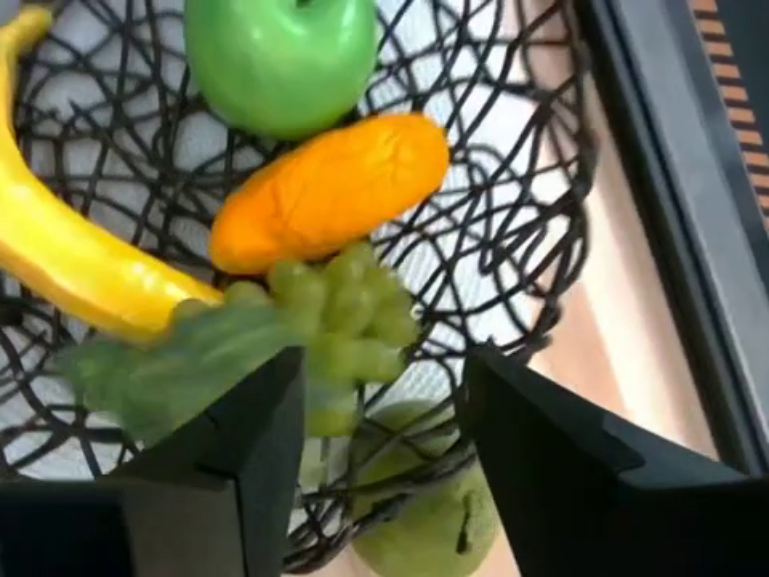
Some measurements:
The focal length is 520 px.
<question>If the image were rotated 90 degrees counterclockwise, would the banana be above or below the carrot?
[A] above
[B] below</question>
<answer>[B]</answer>
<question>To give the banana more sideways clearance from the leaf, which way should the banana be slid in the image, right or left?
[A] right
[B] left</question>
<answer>[B]</answer>
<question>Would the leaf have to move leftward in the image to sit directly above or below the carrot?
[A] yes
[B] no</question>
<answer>[B]</answer>
